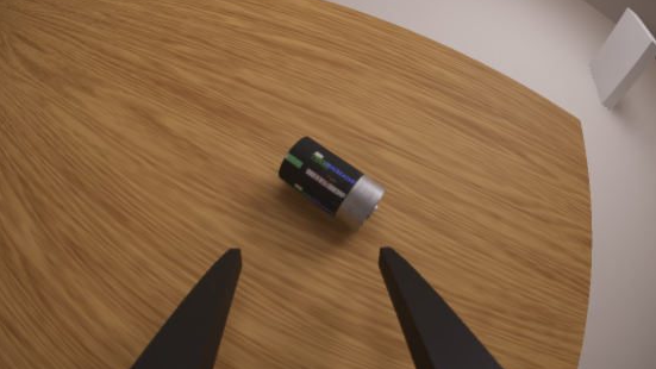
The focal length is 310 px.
To point straight at the battery, the robot's hand shifts in its camera picture up.
In the pointing direction, the distance still to close between the jaws and the battery is 2.7 centimetres.
The in-plane displacement between the gripper axis and the point at [50, 70] amounts to 29.0 centimetres to the left and 12.2 centimetres up.
The planar move that aligns the end effector with the point at [102, 249] is 13.9 centimetres to the left and 1.2 centimetres down.
The point at [132, 176] sits 14.2 centimetres from the gripper's fingertips.
Relative to my fingers, the battery is on my right.
The z-distance from the camera to the point at [50, 70] is 26.9 centimetres.
